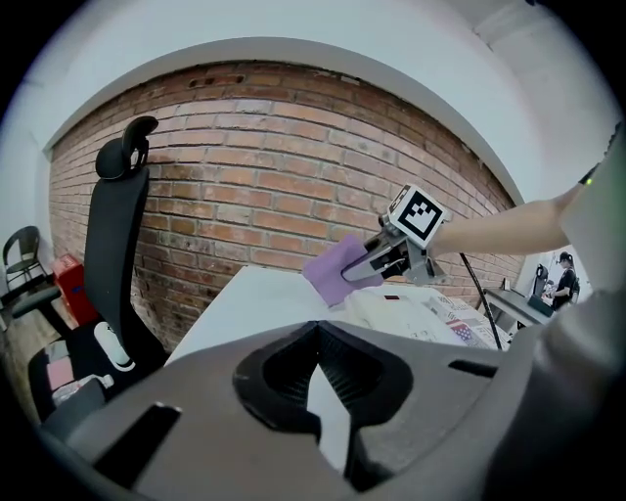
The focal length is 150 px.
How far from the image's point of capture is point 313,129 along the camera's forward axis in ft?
1.238

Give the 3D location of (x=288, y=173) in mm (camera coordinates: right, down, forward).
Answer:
(-78, -224, 406)

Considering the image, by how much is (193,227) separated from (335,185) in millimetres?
486

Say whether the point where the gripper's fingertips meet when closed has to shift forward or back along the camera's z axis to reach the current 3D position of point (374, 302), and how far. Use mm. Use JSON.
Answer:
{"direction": "forward", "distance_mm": 116}

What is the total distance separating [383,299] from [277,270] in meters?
0.332

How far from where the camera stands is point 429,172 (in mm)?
450

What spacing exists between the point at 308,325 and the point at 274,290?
11.33 inches

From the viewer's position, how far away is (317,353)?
0.096 m

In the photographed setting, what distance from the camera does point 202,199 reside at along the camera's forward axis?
39.1 cm

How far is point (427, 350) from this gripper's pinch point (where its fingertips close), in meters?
0.074

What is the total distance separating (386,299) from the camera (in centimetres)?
27.4

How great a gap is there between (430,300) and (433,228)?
36.4 cm

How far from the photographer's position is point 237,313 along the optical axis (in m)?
0.253

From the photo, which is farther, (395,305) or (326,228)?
(326,228)

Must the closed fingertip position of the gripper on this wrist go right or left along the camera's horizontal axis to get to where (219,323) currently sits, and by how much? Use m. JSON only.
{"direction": "left", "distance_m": 0.174}

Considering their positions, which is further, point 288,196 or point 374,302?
point 288,196

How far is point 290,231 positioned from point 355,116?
436mm

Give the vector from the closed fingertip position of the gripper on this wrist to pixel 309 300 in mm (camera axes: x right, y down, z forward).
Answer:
(-20, 74, 244)

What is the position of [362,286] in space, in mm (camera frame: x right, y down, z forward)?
(93, 72, 274)

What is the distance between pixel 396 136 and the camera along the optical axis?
0.404 m

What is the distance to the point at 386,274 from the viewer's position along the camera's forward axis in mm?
267

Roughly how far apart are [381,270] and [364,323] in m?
0.087

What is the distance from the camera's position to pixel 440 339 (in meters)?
0.260

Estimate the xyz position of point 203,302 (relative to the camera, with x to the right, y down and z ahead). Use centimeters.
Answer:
(-43.3, 21.0, 48.3)

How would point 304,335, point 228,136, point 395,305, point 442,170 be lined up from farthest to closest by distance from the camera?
point 442,170 > point 228,136 > point 395,305 > point 304,335

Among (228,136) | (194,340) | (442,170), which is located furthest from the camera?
(442,170)
